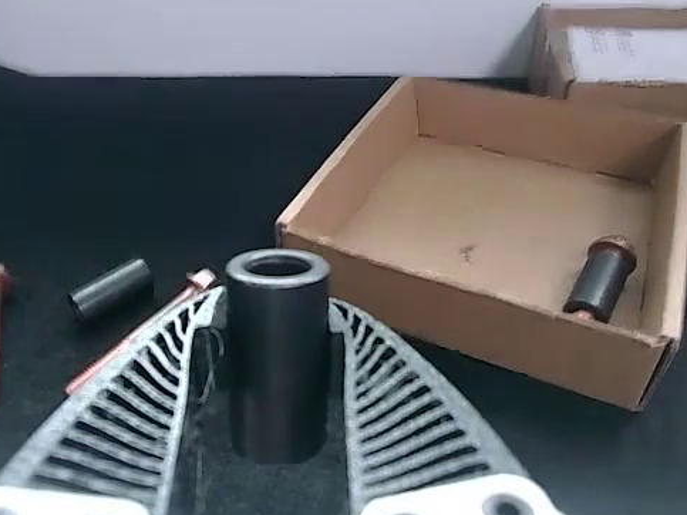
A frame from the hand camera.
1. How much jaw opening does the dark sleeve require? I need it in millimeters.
about 19 mm
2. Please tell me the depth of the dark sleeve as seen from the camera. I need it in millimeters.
about 118 mm
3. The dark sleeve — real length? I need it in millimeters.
about 40 mm
